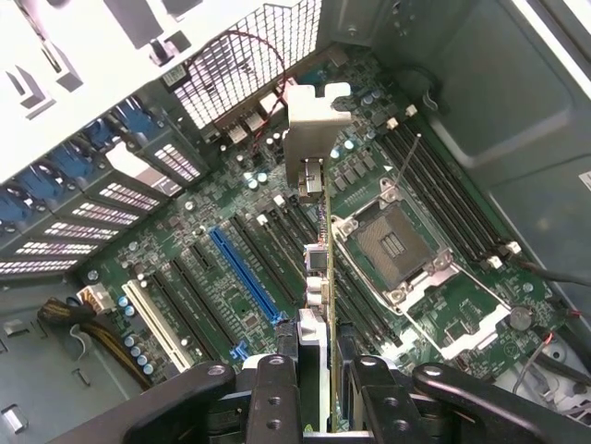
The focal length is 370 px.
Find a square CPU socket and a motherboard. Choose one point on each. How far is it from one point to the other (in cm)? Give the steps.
Square CPU socket: at (389, 240), depth ≈ 30.9 cm
Motherboard: at (201, 282), depth ≈ 30.5 cm
Gap in the image plane ≈ 16.2 cm
Depth gap = 30.9 - 30.5 = 0.4 cm
Total distance = sqrt(gap in the image plane^2 + depth gap^2) = sqrt(16.2^2 + 0.4^2) = 16.2 cm
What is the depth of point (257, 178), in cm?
31.2
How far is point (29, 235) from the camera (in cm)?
20.7
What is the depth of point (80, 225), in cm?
23.9
